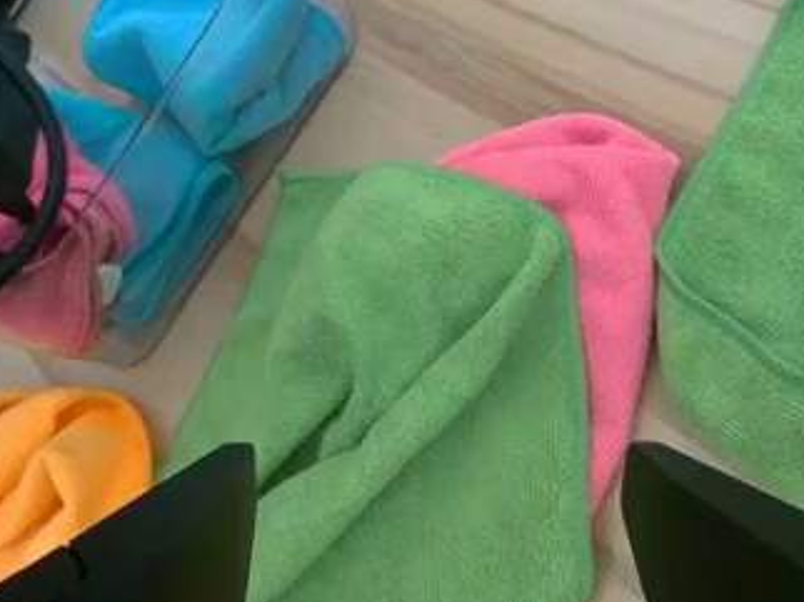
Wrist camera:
### Must the jaws be moved left so they line up with the blue towel near x=273, y=46? (Y/N)
Y

### From the wrist camera view, is the pink towel near x=578, y=163 on the gripper's left side? (Y/N)
N

### wrist view, fingers at the pink towel near x=578, y=163, up or down?
up

### how far from the green towel near x=395, y=380 are the gripper tips right now
about 20.2 centimeters

### vertical offset, wrist-cam image, gripper line to the blue towel near x=273, y=46
4.9 centimeters up

### What's the distance from my viewpoint to the blue towel near x=273, y=46?
about 38.4 centimeters

### Does the TCP fall short of the pink towel near x=578, y=163 after 10 centimeters along its heading? (Y/N)
Y

